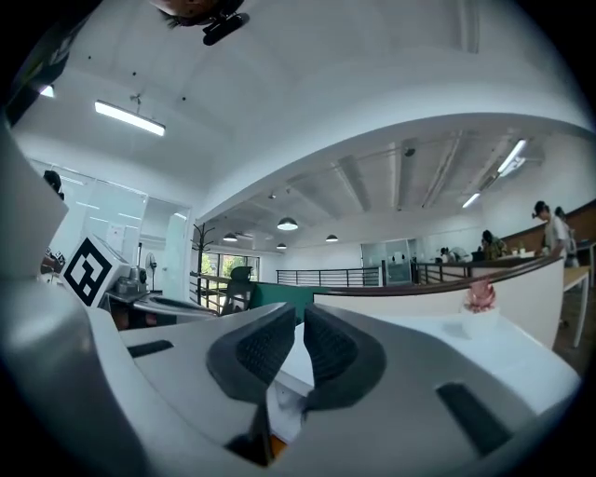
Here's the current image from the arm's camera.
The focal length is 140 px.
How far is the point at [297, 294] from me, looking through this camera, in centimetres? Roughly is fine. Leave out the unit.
97
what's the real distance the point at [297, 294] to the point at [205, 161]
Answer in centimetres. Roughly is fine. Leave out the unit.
359
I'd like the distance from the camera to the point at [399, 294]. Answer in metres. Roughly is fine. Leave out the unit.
0.62
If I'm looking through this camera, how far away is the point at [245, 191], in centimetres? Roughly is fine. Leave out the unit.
176
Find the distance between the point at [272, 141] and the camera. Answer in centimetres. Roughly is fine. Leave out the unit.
160
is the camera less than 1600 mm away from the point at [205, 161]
No.
